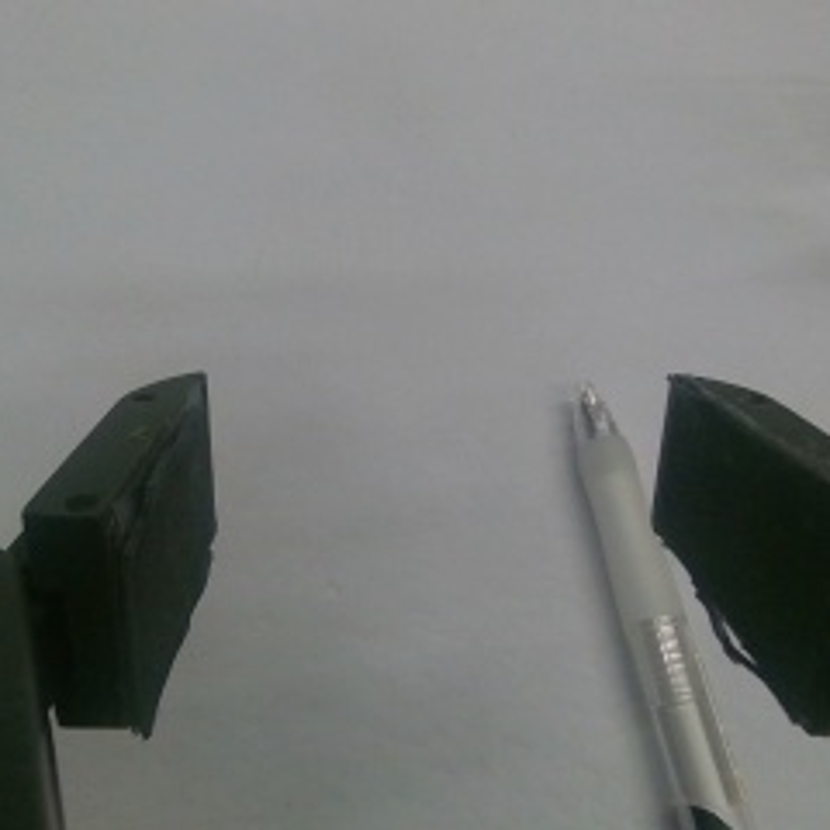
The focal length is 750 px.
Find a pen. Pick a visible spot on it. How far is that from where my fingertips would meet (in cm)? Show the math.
Where the fingertips would meet: at (426, 428), depth ≈ 11.2 cm
Pen: at (669, 700), depth ≈ 13.8 cm
Forward = object depth - fingertip depth = 13.8 - 11.2 = 2.6 cm
Right of the fingertips ≈ 4.7 cm
Down from the fingertips ≈ 5.1 cm
Distance = √(forward² + right² + down²) = √(2.6² + 4.7² + 5.1²) = 7.4 cm
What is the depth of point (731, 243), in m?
0.21
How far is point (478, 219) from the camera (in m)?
0.20
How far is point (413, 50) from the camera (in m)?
0.24
